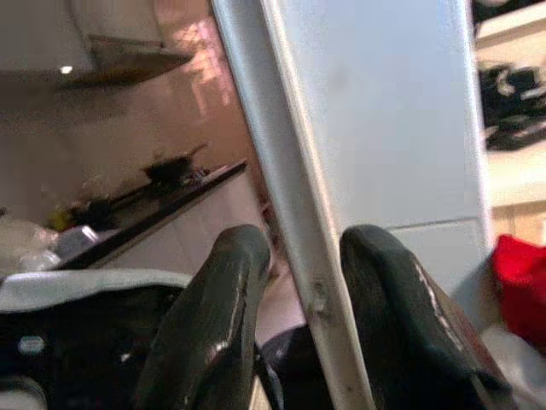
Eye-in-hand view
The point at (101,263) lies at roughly 0.914 m from the camera.
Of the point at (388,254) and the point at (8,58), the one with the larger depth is the point at (8,58).
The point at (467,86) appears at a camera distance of 0.261 m.
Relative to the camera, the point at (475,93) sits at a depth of 0.262 m.
